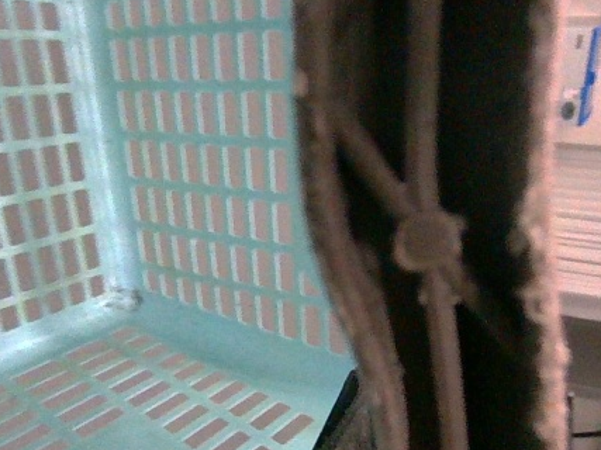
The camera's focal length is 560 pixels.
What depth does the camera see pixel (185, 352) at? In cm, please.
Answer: ~33.2 centimeters
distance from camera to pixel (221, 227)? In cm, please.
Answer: ~30.6 centimeters
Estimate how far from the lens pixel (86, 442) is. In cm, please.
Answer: ~26.5 centimeters
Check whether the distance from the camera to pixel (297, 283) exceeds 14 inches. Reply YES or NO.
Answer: NO
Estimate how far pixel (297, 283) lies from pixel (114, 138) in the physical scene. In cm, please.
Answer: ~14.1 centimeters
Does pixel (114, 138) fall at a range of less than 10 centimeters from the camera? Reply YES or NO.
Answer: NO
